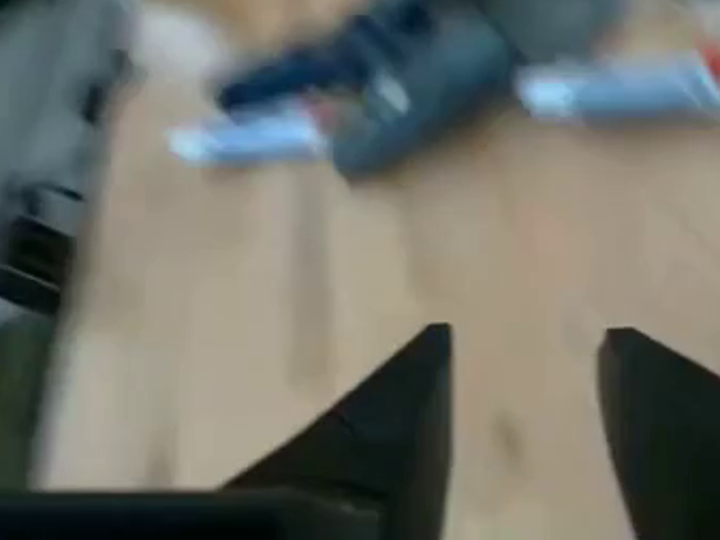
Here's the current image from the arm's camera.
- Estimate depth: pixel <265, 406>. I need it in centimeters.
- 32.6 cm.
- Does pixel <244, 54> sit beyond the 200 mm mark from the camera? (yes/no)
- Yes.
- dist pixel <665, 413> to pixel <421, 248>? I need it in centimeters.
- 24.5 cm.
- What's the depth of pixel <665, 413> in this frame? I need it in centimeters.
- 7.7 cm.
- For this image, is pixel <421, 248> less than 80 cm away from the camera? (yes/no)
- Yes.
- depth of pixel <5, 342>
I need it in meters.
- 0.466 m.
